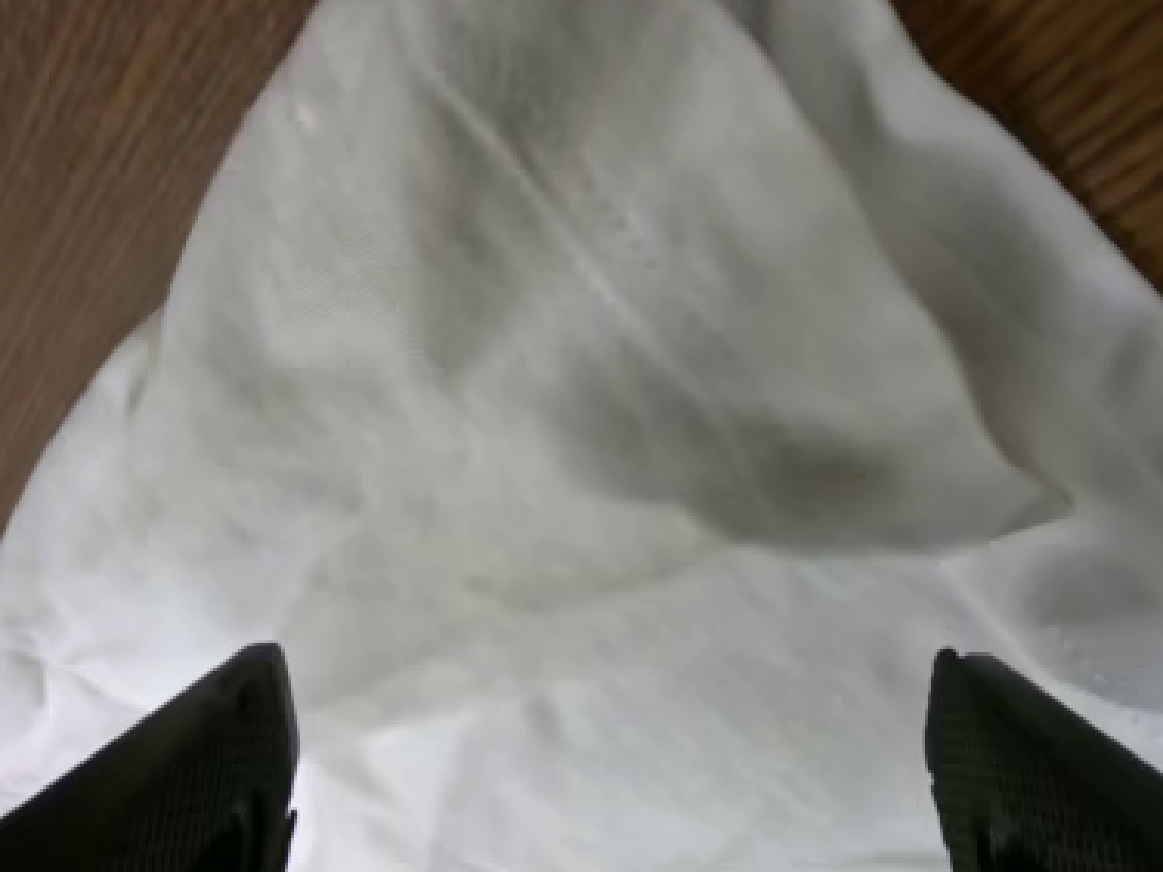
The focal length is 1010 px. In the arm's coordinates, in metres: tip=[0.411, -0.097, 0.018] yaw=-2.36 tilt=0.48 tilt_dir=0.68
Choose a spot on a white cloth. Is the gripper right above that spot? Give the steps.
White cloth: at (654, 403)
Going straight down, the gripper lands at: (738, 552)
Offset right in the image: about -0.011 m
Offset up in the image: about 0.018 m
Image right, in the arm's axes = (cos(yaw), sin(yaw)) = (cos(-2.36), sin(-2.36)) = (-0.710, -0.704)
Image up, in the arm's axes = (-sin(yaw), cos(yaw)) = (0.704, -0.710)
Move = offset right * image right + offset up * image up = -0.011 * (-0.710, -0.704) + 0.018 * (0.704, -0.710) = (0.020, -0.005) m
New position = tip + move = (0.411, -0.097) + (0.020, -0.005) = (0.431, -0.102) m
Length of the move = sqrt(0.020^2 + (-0.005)^2) = 0.021 m
Lined up (within 0.02 m)? 0.021 >= 0.02, so no
